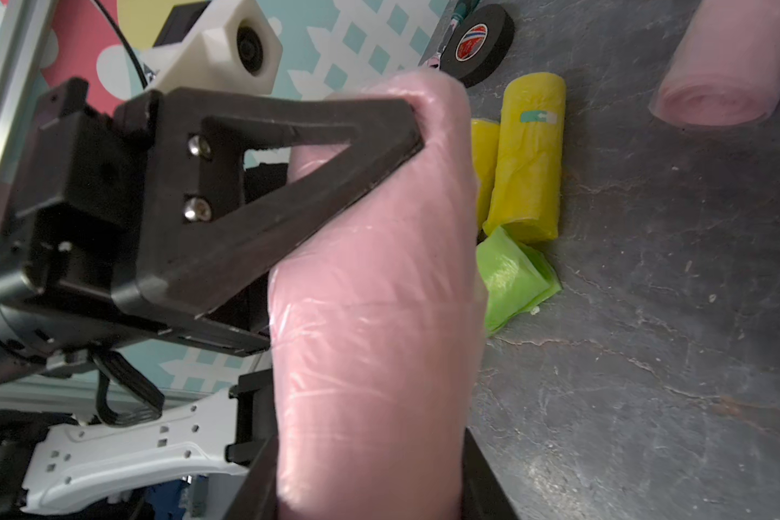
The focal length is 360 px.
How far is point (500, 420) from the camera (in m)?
0.295
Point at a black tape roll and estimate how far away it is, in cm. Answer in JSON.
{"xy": [482, 39], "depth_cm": 41.6}
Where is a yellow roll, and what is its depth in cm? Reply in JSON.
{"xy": [525, 197], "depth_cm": 28.6}
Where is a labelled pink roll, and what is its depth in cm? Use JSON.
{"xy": [377, 292], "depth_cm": 8.8}
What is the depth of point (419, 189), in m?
0.097
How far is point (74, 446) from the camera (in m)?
0.329
